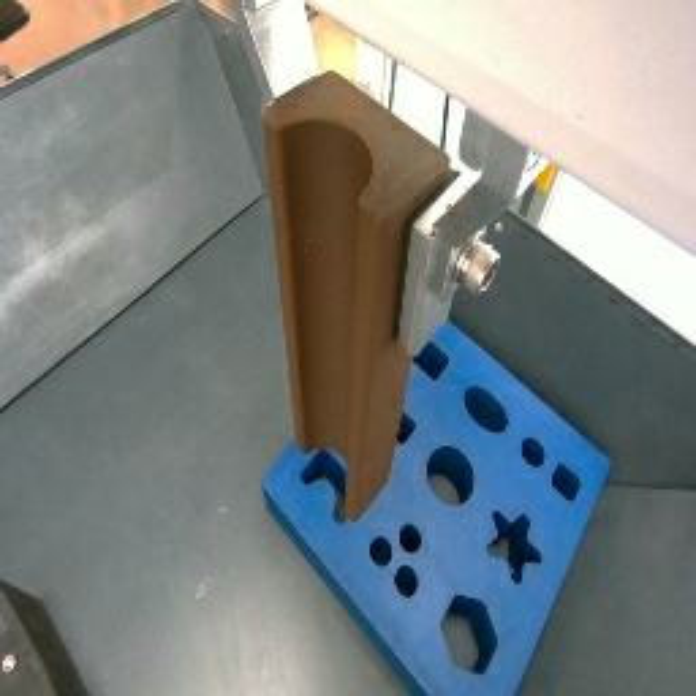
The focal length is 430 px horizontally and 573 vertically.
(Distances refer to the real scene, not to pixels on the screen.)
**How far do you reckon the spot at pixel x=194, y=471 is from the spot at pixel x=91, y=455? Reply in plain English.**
distance from the spot at pixel x=194, y=471 to the spot at pixel x=91, y=455 is roughly 10.9 cm

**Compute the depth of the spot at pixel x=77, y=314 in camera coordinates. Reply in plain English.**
From where the picture was taken, the spot at pixel x=77, y=314 is about 48.3 cm away.

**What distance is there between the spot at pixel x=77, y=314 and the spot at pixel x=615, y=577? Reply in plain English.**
The spot at pixel x=77, y=314 and the spot at pixel x=615, y=577 sit about 57.6 cm from each other.

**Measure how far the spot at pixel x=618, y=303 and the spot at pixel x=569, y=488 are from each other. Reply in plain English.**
The distance from the spot at pixel x=618, y=303 to the spot at pixel x=569, y=488 is 13.5 cm.

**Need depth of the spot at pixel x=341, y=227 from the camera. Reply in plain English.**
The estimated depth of the spot at pixel x=341, y=227 from the camera is 14.3 cm.

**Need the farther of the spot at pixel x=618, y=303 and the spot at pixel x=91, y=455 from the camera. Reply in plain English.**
From the camera's viewpoint, the farther of the spot at pixel x=618, y=303 and the spot at pixel x=91, y=455 is the spot at pixel x=91, y=455.

